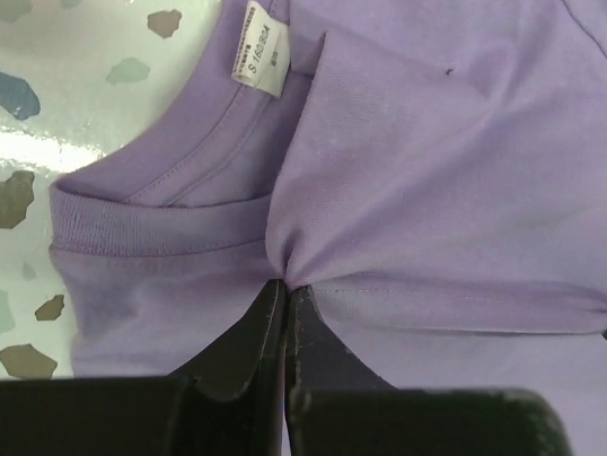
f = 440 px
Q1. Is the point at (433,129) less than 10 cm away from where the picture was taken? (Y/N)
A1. N

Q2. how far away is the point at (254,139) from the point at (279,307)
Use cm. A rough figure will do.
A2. Approx. 7 cm

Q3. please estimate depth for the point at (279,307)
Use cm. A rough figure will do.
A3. Approx. 12 cm

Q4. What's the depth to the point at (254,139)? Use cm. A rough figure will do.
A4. Approx. 16 cm

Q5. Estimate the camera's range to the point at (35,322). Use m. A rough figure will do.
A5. Approx. 0.17 m

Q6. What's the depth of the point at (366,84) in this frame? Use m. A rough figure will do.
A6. Approx. 0.16 m

